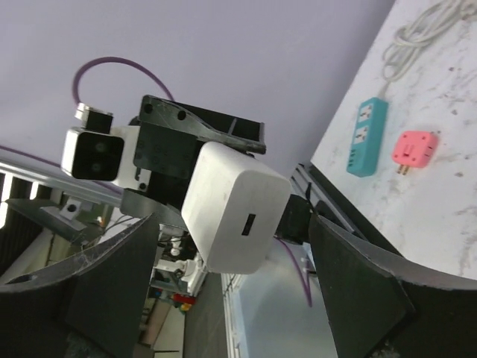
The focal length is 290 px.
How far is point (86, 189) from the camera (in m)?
0.809
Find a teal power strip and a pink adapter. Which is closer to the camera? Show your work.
Teal power strip: at (373, 110), depth ≈ 57.4 cm
Pink adapter: at (414, 148), depth ≈ 46.0 cm
Depths: 46.0 < 57.4
Closer to the camera: pink adapter
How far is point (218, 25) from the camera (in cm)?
71.2
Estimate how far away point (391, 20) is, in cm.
66.8
